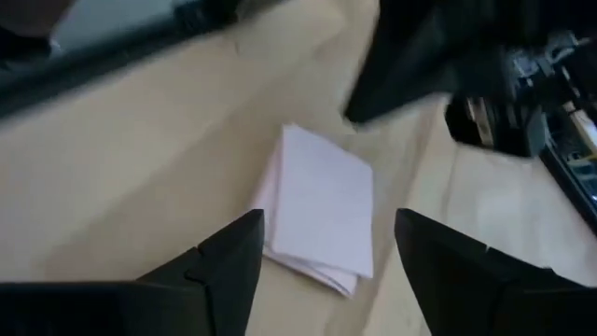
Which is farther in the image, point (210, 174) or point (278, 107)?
point (278, 107)

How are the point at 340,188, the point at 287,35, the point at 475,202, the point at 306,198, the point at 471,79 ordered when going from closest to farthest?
the point at 471,79 < the point at 306,198 < the point at 340,188 < the point at 287,35 < the point at 475,202

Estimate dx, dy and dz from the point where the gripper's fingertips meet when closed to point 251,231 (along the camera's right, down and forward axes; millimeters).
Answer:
(-24, -1, -22)

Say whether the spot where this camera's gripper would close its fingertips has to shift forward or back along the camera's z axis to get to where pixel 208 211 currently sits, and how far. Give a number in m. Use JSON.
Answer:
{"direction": "forward", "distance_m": 0.033}

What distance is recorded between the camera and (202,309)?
5.7 cm

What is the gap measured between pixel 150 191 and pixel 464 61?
0.154m

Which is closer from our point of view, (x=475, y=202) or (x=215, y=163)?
(x=215, y=163)

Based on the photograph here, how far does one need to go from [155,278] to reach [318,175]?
141 mm

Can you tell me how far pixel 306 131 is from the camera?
20.2cm

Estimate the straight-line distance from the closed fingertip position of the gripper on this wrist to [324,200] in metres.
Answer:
0.080

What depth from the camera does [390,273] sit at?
203mm

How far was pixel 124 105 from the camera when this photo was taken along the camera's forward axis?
0.136 metres

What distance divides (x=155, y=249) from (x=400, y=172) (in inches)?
7.86

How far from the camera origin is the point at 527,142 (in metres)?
0.168

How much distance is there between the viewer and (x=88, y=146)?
121 mm

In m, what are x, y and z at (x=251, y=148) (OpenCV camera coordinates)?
(-0.027, -0.011, 0.170)

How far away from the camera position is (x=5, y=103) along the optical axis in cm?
11.0

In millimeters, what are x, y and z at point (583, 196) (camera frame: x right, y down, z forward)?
(560, 54, 592)

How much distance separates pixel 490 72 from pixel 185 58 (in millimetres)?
156

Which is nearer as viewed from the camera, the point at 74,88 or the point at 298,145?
the point at 74,88

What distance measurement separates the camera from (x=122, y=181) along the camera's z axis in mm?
124

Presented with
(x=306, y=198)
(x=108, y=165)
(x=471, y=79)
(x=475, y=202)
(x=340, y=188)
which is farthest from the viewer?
(x=475, y=202)

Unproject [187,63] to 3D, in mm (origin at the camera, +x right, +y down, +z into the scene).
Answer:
(-61, -57, 165)

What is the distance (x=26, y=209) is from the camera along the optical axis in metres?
0.103

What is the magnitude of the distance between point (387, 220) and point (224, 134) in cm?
13.3

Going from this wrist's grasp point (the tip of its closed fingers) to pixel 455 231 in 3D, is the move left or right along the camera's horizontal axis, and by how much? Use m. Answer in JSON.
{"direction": "right", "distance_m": 0.032}

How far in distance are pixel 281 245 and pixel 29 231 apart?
0.100 metres
